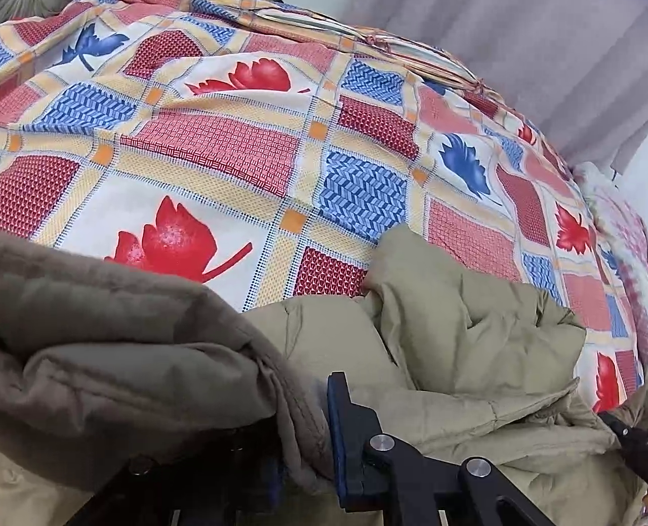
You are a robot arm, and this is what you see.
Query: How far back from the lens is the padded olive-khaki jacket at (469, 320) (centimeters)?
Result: 20.0
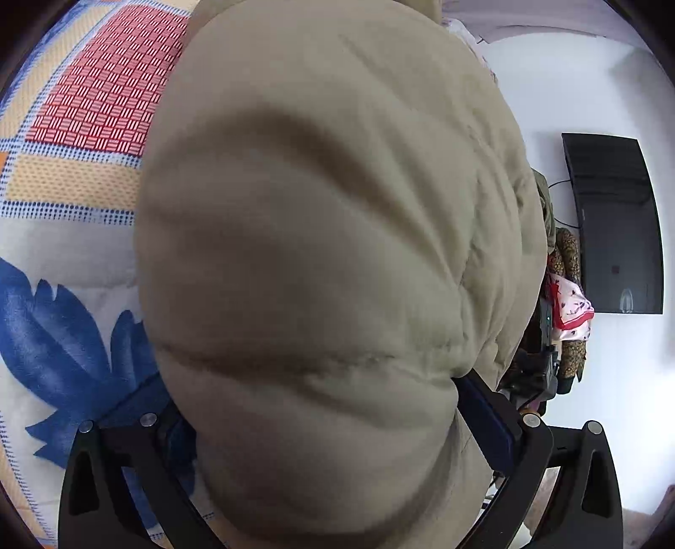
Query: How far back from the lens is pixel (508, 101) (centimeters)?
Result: 68.7
